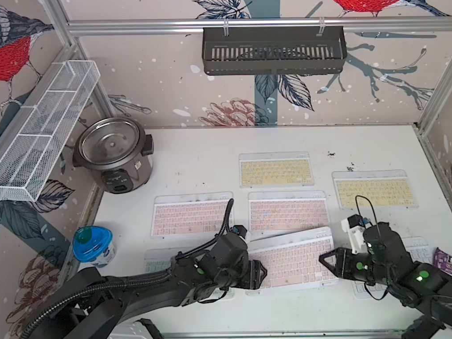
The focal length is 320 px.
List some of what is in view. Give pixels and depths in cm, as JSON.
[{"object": "steel rice cooker pot", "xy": [121, 159], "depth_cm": 91.8}, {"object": "blue lidded container", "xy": [91, 243], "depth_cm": 83.9}, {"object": "white wire mesh shelf", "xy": [69, 84], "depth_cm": 92.6}]
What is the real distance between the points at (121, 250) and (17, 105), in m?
0.464
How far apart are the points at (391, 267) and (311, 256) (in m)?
0.237
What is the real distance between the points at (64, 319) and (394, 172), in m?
0.988
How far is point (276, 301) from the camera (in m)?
0.830
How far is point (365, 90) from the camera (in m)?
1.168
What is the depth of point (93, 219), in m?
0.994
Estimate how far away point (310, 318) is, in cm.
82.0
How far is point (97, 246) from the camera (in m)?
0.818
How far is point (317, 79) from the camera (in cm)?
113.3
